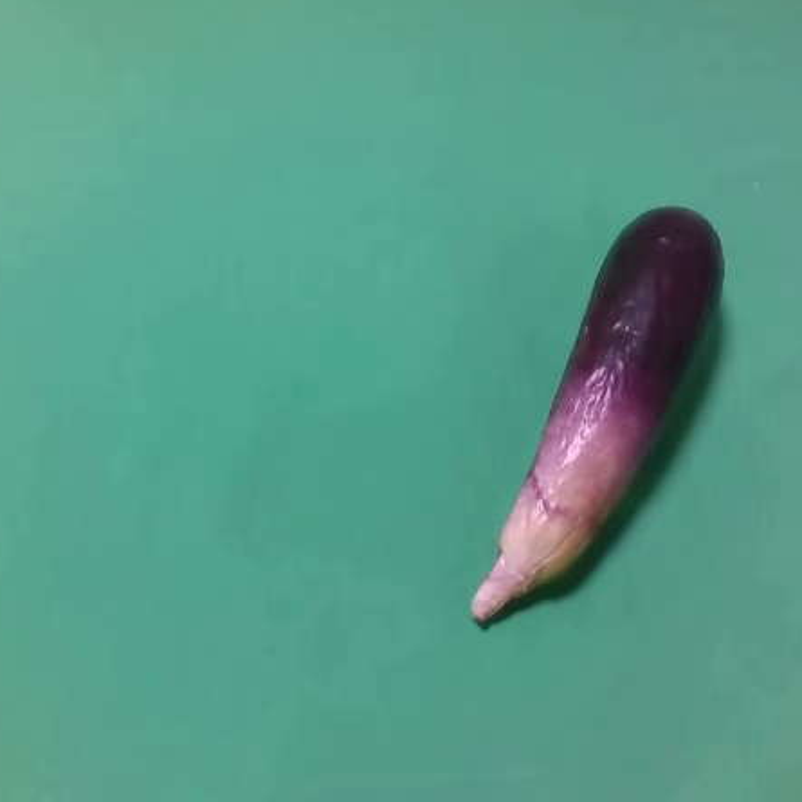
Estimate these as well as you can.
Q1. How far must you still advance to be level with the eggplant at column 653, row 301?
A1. That'd be 0.247 m.

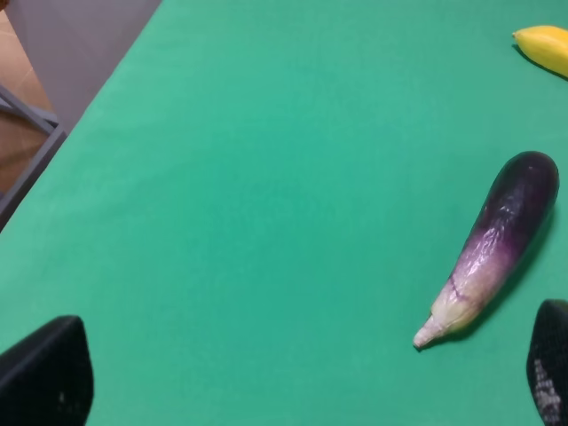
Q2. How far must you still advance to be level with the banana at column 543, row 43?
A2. That'd be 0.386 m.

